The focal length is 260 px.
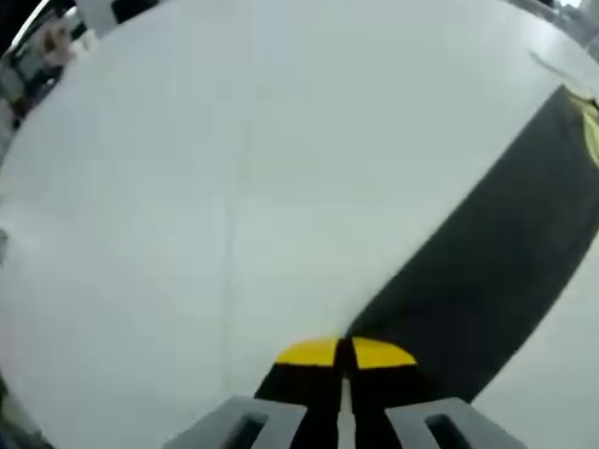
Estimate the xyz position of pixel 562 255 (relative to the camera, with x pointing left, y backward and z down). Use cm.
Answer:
(-18.5, -11.0, 2.2)

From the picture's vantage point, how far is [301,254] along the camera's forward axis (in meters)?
0.147

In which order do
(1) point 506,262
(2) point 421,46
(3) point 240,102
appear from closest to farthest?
(1) point 506,262
(3) point 240,102
(2) point 421,46

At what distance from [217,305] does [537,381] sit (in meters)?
0.216

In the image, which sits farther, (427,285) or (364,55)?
(364,55)

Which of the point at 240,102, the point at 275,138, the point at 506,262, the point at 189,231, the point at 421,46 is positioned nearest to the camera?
the point at 506,262

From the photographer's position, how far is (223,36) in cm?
28.8

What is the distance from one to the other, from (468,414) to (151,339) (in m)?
0.172

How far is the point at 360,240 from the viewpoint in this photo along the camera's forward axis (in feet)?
0.481

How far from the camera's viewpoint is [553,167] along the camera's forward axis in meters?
0.135

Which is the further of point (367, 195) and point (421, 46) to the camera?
point (421, 46)

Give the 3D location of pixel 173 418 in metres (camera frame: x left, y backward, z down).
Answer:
(0.087, -0.114, 0.119)

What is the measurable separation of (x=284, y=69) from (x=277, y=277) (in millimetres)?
201

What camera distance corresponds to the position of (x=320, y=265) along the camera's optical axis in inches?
5.65

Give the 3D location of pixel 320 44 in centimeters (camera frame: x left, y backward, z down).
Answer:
(-1.5, -24.4, -20.7)

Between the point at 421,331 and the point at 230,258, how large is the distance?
0.117 metres

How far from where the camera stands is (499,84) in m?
0.201

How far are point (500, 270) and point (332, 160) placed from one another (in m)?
0.132

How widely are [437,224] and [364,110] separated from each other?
4.28 inches

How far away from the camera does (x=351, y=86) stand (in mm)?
204

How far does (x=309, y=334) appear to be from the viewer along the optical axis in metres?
0.129

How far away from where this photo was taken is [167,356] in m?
0.131

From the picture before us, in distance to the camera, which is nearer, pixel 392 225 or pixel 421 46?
pixel 392 225
